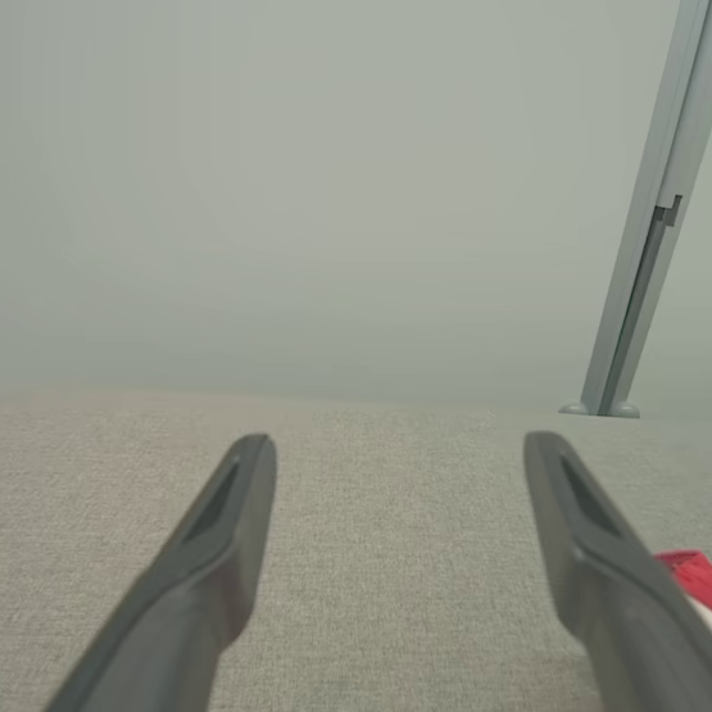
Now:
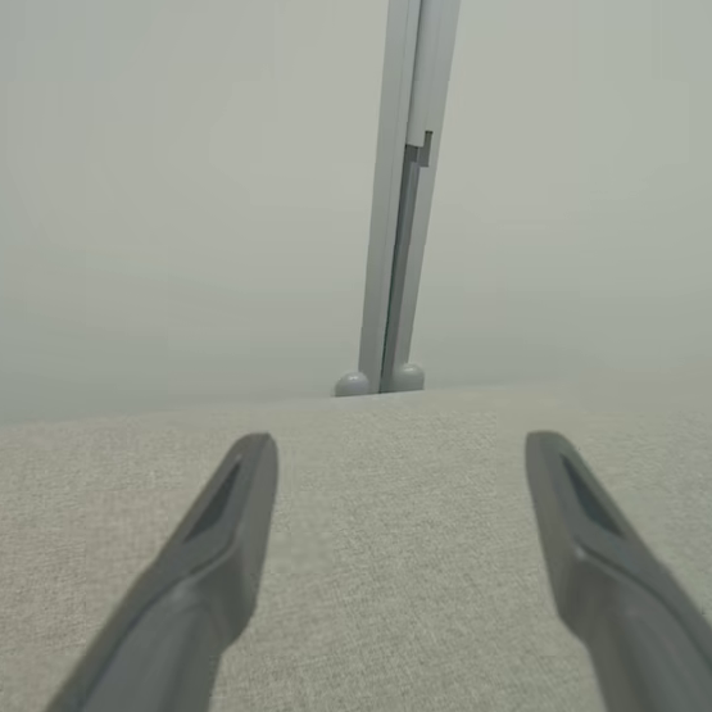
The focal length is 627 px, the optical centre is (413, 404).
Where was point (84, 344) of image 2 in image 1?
[366, 350]
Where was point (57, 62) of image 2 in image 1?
[390, 132]
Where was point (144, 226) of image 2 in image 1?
[429, 261]
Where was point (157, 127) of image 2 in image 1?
[453, 184]
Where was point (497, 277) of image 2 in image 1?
out of view
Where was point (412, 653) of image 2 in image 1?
hidden
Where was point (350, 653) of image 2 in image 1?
hidden
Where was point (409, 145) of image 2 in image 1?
[659, 206]
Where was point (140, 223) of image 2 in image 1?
[426, 259]
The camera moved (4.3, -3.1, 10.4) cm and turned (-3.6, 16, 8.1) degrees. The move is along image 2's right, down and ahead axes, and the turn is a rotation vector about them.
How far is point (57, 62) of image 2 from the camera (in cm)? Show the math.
Same point in image 1: (390, 132)
Lens distortion: too large to triangulate
Depth by eye ≈ 49.1 cm
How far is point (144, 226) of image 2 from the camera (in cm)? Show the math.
Same point in image 1: (429, 261)
Lens distortion: small
With the camera's turn undone = (429, 261) rotated by (3.6, -16, -8.1) degrees = (225, 224)
Shift in x = 225 - 144 = 81 px
Pixels from centre = 225 - 413 = -188 px
Depth = (focal length * move right - pixels from centre * move ahead) / shift = (627 * 4.3 - (-188) * 10.4) / 81 = (2696.1 - (-1955.2)) / 81 = 4651.3 / 81 = 57.4 cm
